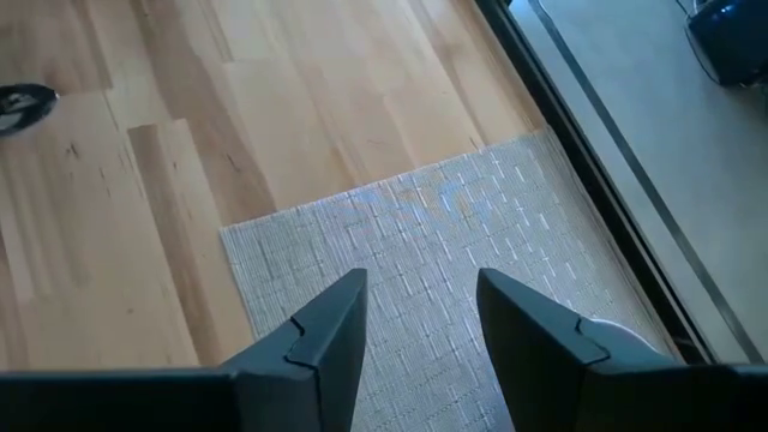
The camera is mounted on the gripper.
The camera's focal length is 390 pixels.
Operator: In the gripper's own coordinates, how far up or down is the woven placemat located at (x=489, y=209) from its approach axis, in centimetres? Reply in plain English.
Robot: Go 7.1 centimeters down.
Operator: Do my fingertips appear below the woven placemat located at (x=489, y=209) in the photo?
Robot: Yes.
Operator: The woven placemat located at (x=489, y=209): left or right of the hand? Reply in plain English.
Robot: It's right for the woven placemat.
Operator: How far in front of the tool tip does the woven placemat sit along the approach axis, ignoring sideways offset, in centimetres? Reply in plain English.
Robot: About 26.5 centimeters along the axis.
